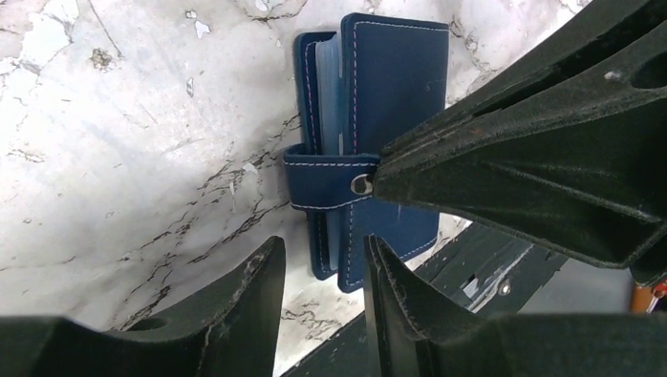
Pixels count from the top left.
Q: am i right that the spot at column 37, row 100 is further from camera than the spot at column 205, row 309
Yes or no?
A: yes
Q: How far from the camera would you say the spot at column 618, row 14 is? Tell me briefly.
A: 97 mm from the camera.
Q: the spot at column 446, row 264 or the spot at column 86, row 79 nearer to camera
Tell me briefly.
A: It's the spot at column 86, row 79.
Q: Would you say the spot at column 365, row 366 lies more than 110 mm from where the camera is? Yes or no?
A: yes
Q: Let me know the depth of the spot at column 290, row 296. Tell me briefly.
A: The spot at column 290, row 296 sits about 180 mm away.
Q: Find the real distance, not the image one, between the spot at column 618, row 14 and the spot at column 365, row 366. Tell me briefly.
A: Just about 200 mm.
